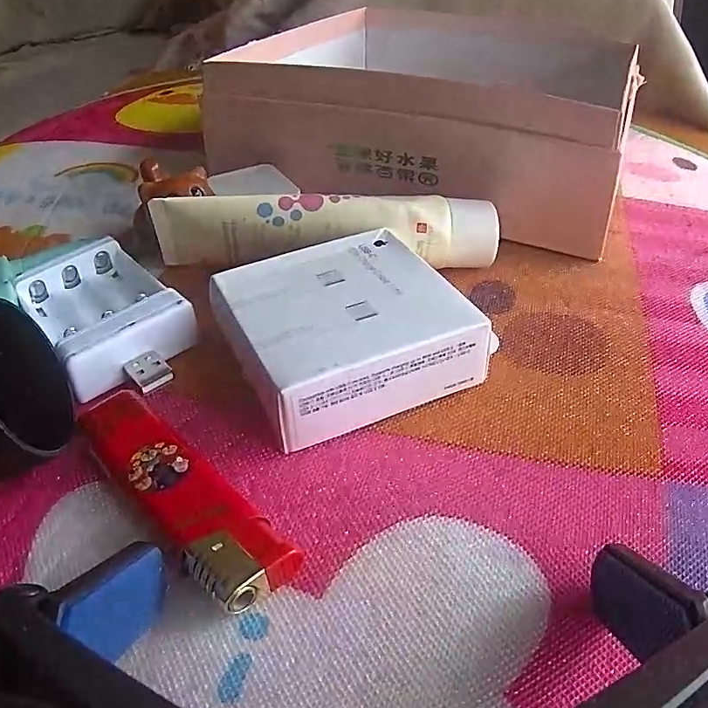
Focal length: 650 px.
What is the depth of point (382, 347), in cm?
18.0
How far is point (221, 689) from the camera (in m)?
0.128
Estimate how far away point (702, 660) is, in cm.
6.9
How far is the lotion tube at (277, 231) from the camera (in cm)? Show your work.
True span ≈ 13.4 cm
Endpoints: (154, 232), (498, 230)
Span in the image = √((498 − 154)² + (232 − 230)²) = 344 px
Depth = focal length × true span ÷ span in the image = 650 × 13.4 ÷ 344 = 25.3 cm
